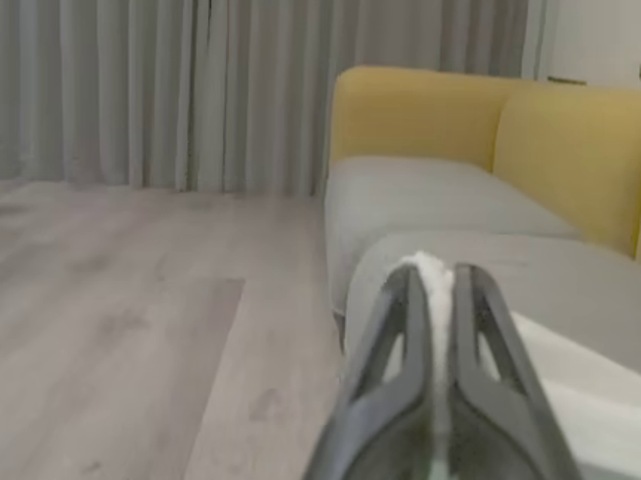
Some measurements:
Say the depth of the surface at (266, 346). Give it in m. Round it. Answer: 1.8 m
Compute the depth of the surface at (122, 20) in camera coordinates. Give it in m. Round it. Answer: 3.5 m
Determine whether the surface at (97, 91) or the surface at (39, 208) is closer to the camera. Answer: the surface at (39, 208)
